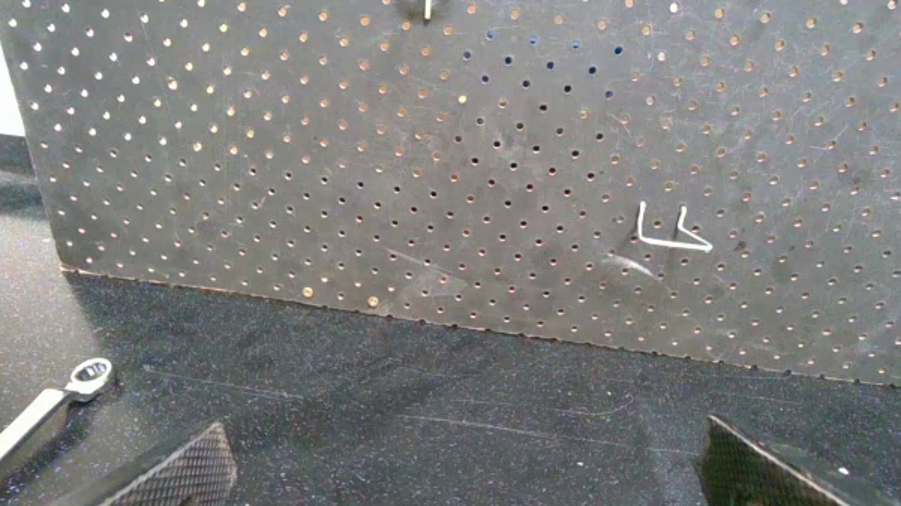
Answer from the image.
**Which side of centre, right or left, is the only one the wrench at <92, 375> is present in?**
Left.

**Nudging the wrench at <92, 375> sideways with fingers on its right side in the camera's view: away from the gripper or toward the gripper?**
Away from the gripper.

